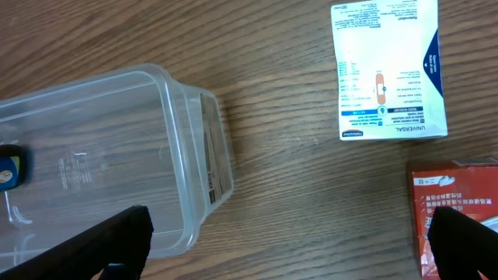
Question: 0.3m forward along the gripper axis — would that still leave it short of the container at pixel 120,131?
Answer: no

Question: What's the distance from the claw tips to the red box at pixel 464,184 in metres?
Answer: about 0.186m

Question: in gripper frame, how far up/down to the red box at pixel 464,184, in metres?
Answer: 0.068m down

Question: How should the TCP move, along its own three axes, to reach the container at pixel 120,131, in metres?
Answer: 0.184m left / 0.079m down / 0.213m forward

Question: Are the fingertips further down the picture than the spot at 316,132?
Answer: yes

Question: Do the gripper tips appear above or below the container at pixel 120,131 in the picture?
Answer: below

